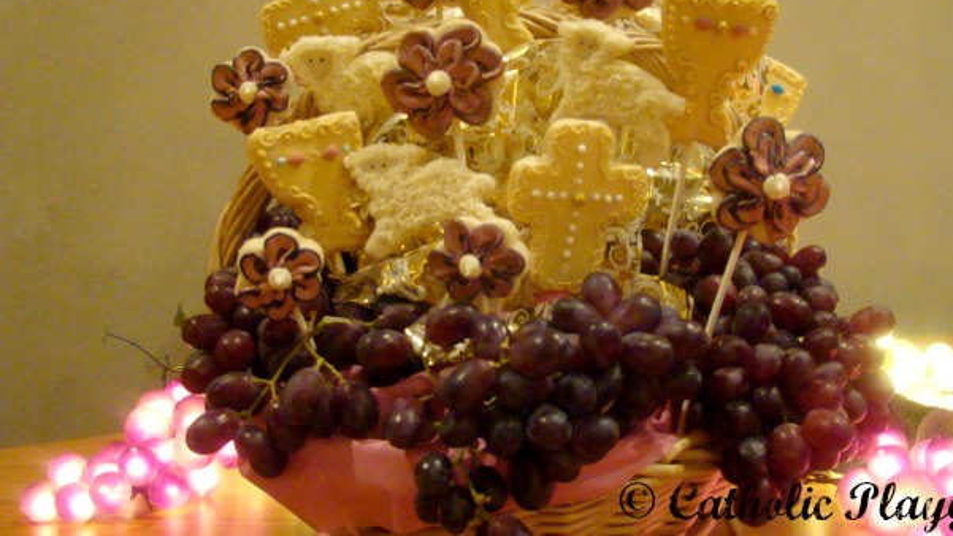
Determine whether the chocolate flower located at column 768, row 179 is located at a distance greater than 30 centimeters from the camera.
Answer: Yep.
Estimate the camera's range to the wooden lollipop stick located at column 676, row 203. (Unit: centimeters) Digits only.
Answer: 78.7
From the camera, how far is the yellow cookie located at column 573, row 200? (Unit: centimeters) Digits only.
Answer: 74.5
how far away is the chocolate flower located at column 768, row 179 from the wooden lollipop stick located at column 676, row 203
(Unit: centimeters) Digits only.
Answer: 10.3
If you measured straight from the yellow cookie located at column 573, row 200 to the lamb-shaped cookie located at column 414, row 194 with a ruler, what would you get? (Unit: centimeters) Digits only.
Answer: 9.2
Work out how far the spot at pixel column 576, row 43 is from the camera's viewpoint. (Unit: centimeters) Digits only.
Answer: 77.2
